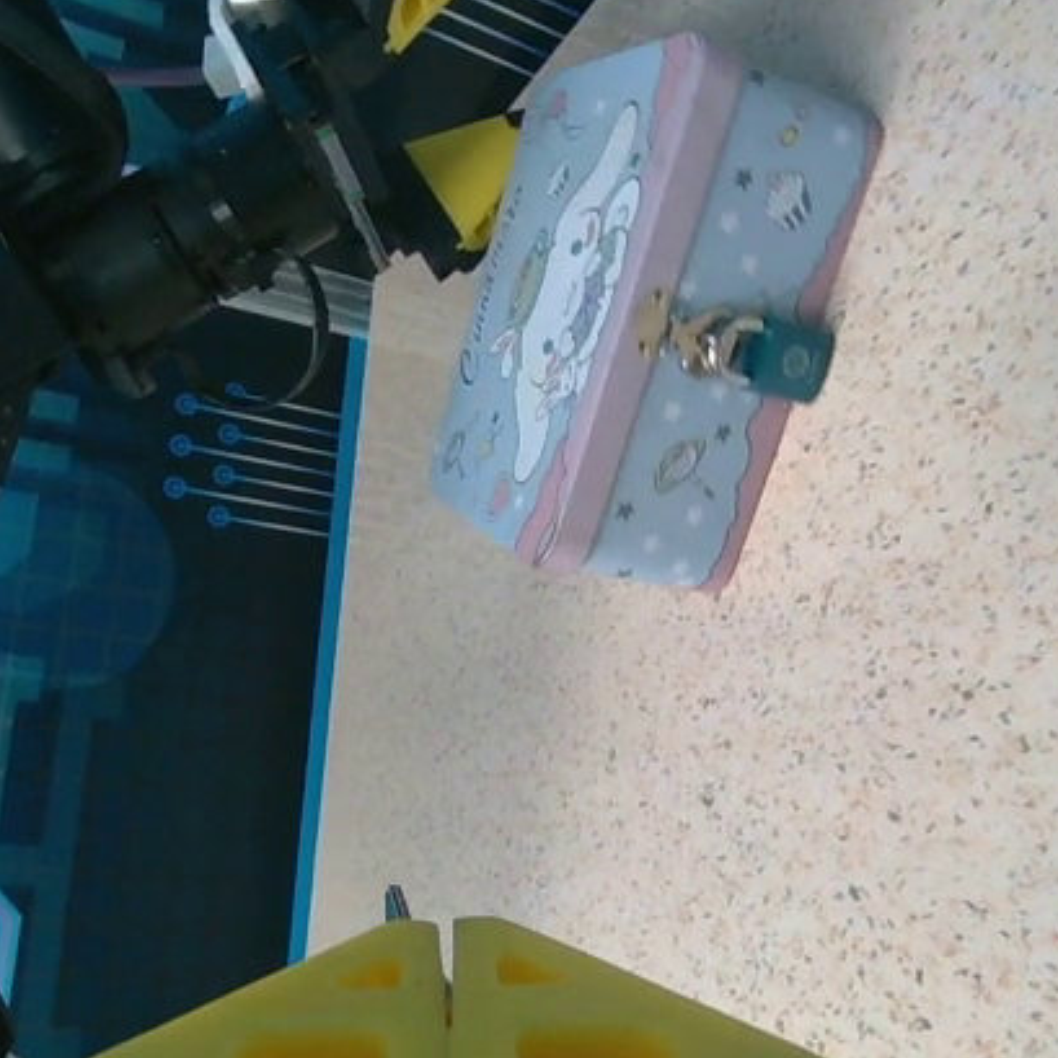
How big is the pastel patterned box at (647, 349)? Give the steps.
Physical size ≈ 16.4 cm
Opposite edges: (590, 568), (726, 53)
Size in pixels = sqrt((726 - 590)^2 + (568 - 53)^2) = 533 px
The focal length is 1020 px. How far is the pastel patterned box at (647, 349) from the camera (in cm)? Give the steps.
Depth = focal length * physical size / size in pixels = 1020 * 16.4 / 533 = 31.4 cm
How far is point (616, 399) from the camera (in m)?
0.328
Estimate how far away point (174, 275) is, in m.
0.371
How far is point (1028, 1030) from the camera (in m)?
0.237
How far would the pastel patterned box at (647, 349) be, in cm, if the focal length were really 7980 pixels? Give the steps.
Depth = focal length * physical size / size in pixels = 7980 * 16.4 / 533 = 245.5 cm
